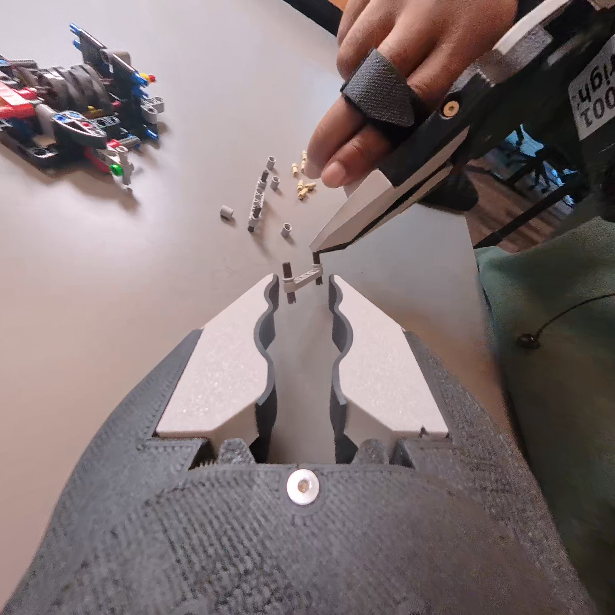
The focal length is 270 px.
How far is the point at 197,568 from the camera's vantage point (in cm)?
4.1

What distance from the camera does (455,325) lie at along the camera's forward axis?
25.7 cm

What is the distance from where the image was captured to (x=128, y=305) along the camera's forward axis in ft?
0.476

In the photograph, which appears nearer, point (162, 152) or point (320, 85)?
point (162, 152)

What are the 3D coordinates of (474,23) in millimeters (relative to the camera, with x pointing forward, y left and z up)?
(113, -71, 120)

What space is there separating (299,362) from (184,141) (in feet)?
0.661

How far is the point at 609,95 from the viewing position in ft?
0.404

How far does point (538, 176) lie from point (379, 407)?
4.215 m

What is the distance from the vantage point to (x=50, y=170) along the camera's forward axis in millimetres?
160

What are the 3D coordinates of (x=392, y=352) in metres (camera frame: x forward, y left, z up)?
(0.087, -0.028, -0.014)

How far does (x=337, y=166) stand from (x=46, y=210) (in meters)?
0.164

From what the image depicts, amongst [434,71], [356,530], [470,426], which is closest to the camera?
[356,530]

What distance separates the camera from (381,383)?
7.6cm

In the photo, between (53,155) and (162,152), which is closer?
(53,155)

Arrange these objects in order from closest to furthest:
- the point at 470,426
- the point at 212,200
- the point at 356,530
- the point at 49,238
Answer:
the point at 356,530
the point at 470,426
the point at 49,238
the point at 212,200

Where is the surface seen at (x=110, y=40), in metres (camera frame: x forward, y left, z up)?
(0.234, 0.174, 0.237)

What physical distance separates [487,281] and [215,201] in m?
0.281

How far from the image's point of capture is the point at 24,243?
13.7cm

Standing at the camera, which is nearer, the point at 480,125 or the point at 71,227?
the point at 480,125

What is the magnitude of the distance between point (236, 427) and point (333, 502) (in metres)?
0.029

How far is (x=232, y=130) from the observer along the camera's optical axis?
249 mm

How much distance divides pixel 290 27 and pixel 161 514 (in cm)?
61.6

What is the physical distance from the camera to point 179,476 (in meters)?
0.055
